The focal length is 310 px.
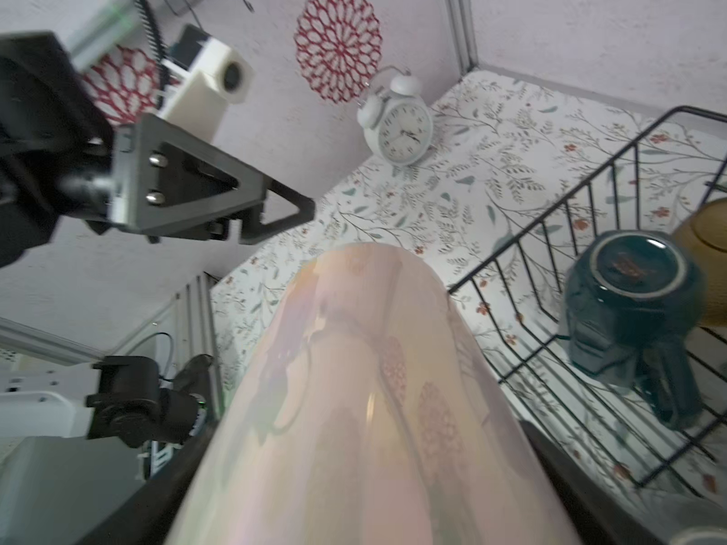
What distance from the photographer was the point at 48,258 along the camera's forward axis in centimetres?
56.7

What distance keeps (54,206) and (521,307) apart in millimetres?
429

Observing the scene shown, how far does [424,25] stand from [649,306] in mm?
621

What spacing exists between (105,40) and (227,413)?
22.41 inches

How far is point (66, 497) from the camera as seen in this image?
1.808ft

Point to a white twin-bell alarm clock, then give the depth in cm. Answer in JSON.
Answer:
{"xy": [398, 128], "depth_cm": 49.7}

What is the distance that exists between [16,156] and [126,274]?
0.532 m

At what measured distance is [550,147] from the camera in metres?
0.439

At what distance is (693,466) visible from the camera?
23.1 cm

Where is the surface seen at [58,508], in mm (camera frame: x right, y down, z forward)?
(-524, 380, 544)

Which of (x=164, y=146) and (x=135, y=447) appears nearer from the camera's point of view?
(x=164, y=146)

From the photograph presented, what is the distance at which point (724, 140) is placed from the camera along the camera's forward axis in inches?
13.26

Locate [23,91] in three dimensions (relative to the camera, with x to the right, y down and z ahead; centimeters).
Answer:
(-19.5, -9.7, 17.8)

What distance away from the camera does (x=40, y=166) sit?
205 millimetres

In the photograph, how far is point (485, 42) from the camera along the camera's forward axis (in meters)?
0.597

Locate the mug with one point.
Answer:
[362,377]

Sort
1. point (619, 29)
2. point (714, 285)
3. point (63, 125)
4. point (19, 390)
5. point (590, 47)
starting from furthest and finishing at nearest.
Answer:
point (590, 47) → point (619, 29) → point (19, 390) → point (714, 285) → point (63, 125)

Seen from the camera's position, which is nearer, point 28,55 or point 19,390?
point 28,55

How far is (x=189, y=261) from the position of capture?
681mm
